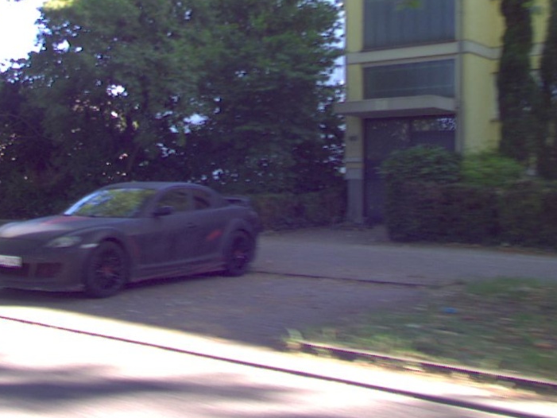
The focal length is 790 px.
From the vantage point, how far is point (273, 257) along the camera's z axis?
1330 centimetres

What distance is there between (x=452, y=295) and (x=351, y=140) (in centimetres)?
1046

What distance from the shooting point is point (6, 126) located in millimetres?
21381

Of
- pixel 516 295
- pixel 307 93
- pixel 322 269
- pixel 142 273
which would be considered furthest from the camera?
pixel 307 93

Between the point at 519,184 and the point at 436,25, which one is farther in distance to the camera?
the point at 436,25

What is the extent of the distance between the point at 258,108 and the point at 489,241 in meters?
5.67

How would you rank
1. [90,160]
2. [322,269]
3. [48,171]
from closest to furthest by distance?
[322,269]
[90,160]
[48,171]

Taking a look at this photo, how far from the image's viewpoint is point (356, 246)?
1459 cm

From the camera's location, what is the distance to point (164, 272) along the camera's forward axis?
984cm

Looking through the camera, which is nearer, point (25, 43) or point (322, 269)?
point (322, 269)

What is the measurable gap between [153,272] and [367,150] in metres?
10.7

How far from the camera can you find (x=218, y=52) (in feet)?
57.7

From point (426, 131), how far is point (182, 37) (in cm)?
616

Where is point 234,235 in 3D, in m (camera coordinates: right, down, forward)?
(-0.62, 0.35, 11.09)

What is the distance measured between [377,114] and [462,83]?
1905mm

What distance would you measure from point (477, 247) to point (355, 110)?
503 cm

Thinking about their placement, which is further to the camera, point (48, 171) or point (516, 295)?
point (48, 171)

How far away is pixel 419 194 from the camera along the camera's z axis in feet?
47.5

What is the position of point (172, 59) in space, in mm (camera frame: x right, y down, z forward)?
(-2292, -3137, 16947)

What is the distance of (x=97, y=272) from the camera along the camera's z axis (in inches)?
349

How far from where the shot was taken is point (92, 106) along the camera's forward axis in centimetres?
2033

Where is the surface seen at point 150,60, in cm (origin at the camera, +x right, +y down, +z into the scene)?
(-281, -317, 1711)

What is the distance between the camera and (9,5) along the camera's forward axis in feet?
61.6
